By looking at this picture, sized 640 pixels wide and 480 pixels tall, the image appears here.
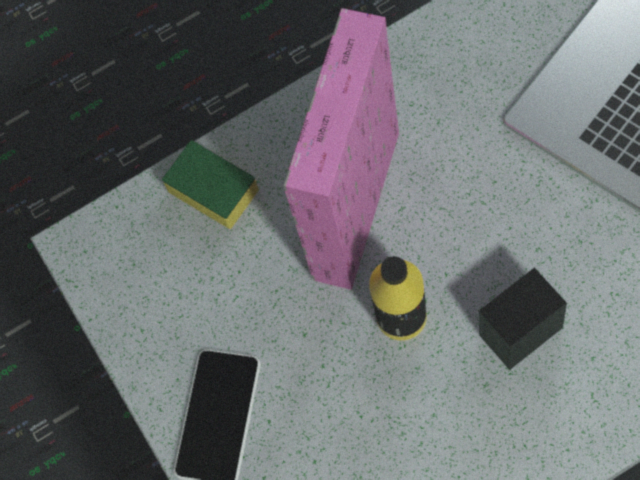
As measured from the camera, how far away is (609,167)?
1818 millimetres

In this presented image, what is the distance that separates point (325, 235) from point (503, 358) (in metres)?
0.27

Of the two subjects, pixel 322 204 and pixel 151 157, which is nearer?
pixel 322 204

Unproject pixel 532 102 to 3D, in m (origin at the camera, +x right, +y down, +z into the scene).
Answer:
(0.270, -0.174, 1.862)

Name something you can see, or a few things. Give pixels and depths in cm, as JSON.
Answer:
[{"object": "box", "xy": [522, 318], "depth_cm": 167.3}, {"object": "sponge", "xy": [210, 184], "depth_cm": 183.5}]

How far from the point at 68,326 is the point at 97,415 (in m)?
0.17

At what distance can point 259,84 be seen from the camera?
2643 millimetres

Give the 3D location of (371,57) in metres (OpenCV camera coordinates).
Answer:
(0.056, -0.197, 1.588)

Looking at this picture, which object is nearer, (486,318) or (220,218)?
(486,318)

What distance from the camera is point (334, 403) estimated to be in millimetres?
1757

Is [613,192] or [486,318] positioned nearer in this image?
[486,318]

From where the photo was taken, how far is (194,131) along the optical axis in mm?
2622

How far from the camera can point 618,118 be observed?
1.84m

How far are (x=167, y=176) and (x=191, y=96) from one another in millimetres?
824

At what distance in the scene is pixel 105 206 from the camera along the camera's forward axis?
74.15 inches

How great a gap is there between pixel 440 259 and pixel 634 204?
246 mm

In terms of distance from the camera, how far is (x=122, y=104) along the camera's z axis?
8.717 ft

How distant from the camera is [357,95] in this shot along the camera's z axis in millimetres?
1573
